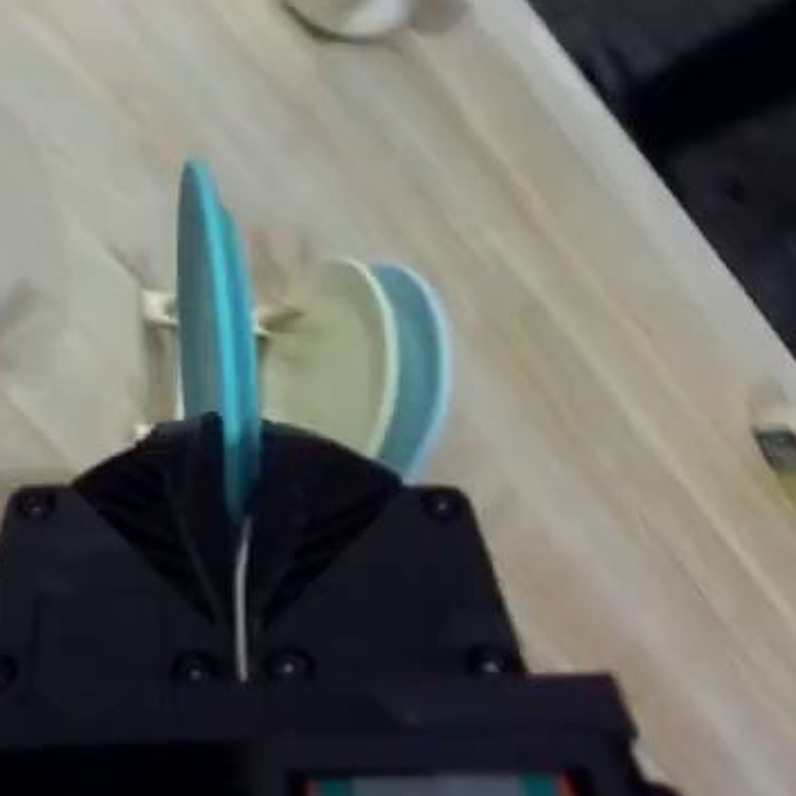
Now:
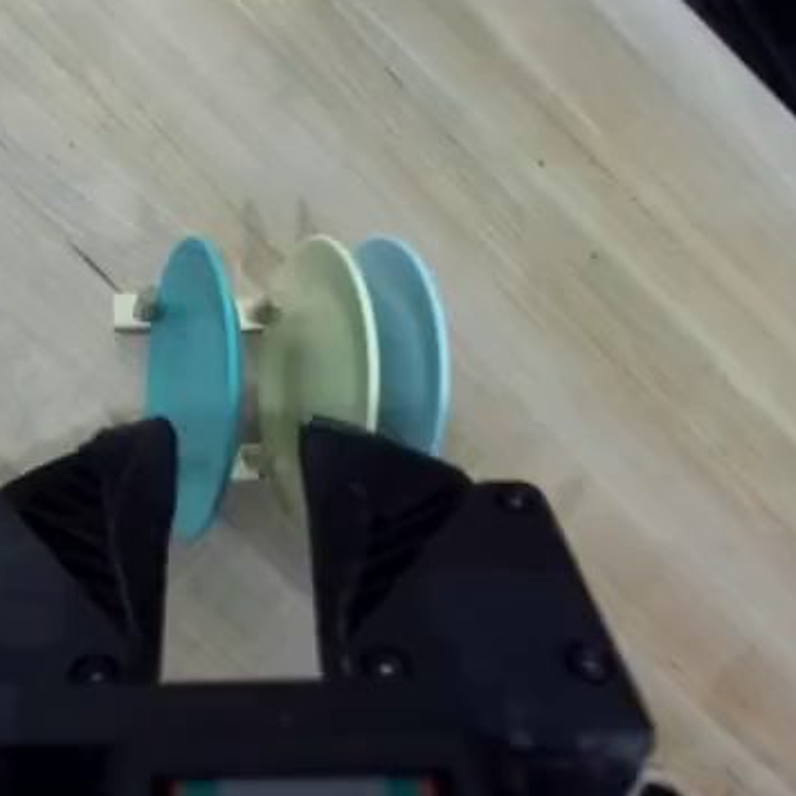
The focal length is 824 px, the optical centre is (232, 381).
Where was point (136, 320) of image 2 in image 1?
[165, 316]
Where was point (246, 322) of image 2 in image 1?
[259, 329]
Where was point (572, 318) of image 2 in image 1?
[511, 354]
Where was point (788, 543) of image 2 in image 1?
[665, 557]
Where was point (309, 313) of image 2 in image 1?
[323, 325]
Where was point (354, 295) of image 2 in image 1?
[375, 311]
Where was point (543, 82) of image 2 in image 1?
[500, 160]
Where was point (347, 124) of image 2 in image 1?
[345, 173]
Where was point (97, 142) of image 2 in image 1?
[138, 160]
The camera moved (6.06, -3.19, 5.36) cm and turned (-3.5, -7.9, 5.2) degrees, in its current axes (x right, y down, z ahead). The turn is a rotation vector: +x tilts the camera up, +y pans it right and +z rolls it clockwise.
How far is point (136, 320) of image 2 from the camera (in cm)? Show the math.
In image 1: (165, 316)
Lens distortion: small
Without the rotation = (165, 316) rotated by (3.5, 7.9, -5.2) degrees = (271, 266)
Shift in x = 271 - 136 = 135 px
Pixels from centre = 271 - 232 = 39 px
Depth = (focal length * move right - pixels from centre * move ahead) / shift = (824 * 6.06 - 39 * 5.36) / 135 = (4993.44 - 209.04) / 135 = 4784.4 / 135 = 35.4 cm
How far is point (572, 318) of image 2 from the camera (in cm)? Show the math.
In image 1: (511, 354)
Lens distortion: small
Without the rotation = (511, 354) rotated by (3.5, 7.9, -5.2) degrees = (640, 268)
Shift in x = 640 - 572 = 68 px
Pixels from centre = 640 - 232 = 408 px
Depth = (focal length * move right - pixels from centre * move ahead) / shift = (824 * 6.06 - 408 * 5.36) / 68 = (4993.44 - 2186.88) / 68 = 2806.56 / 68 = 41.3 cm
